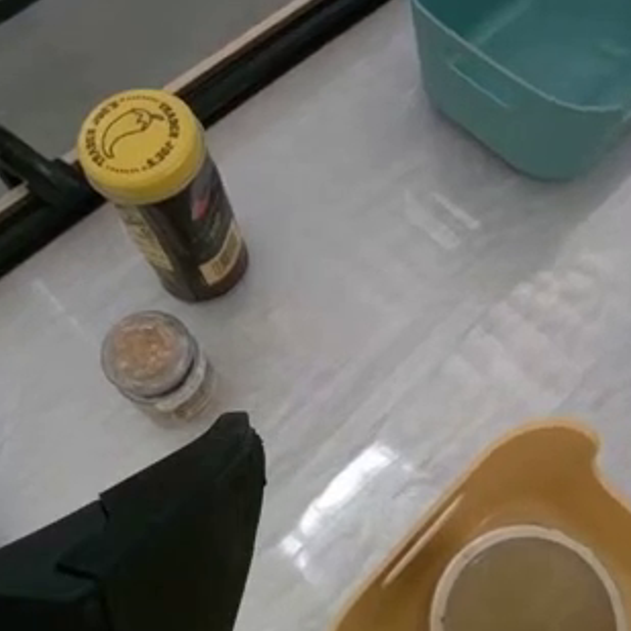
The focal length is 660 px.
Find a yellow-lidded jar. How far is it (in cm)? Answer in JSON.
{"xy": [143, 156], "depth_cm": 26.4}
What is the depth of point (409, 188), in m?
0.39
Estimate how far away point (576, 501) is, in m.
0.29
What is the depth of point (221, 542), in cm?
8.6
